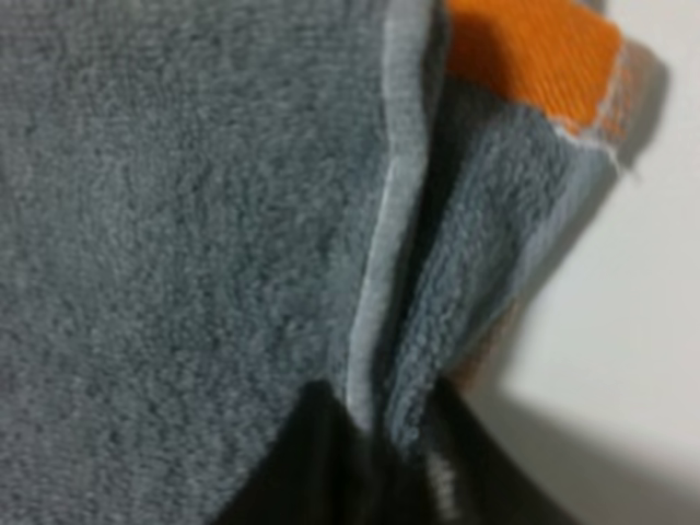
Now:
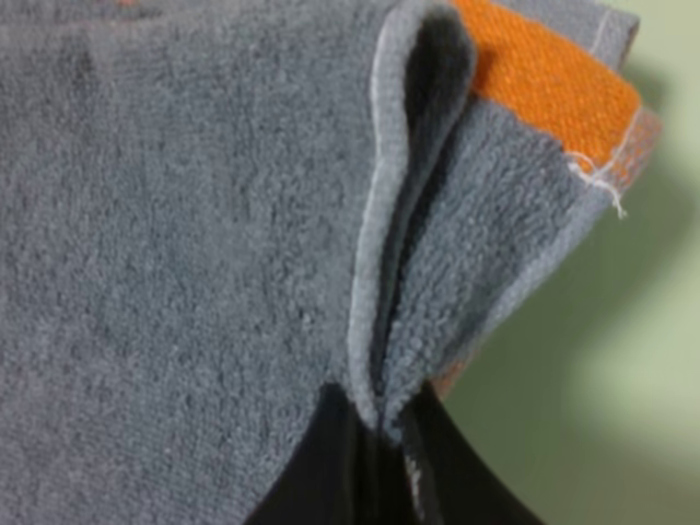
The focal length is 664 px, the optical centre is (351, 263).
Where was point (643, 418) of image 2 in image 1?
out of view
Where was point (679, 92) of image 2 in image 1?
out of view
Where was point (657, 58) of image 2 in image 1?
out of view
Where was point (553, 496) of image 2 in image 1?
out of view
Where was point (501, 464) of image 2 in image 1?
out of view
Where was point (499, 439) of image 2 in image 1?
out of view
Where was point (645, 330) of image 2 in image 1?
out of view
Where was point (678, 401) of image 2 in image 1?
out of view
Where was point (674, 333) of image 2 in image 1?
out of view
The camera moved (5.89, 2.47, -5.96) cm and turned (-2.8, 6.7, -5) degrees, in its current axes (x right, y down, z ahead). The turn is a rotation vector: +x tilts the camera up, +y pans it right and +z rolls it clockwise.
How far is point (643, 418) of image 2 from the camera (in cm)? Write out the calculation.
Same point in image 1: out of view, so can't triangulate
Estimated depth: about 17.1 cm
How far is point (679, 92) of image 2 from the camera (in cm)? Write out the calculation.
Same point in image 1: out of view, so can't triangulate
Estimated depth: about 16.3 cm
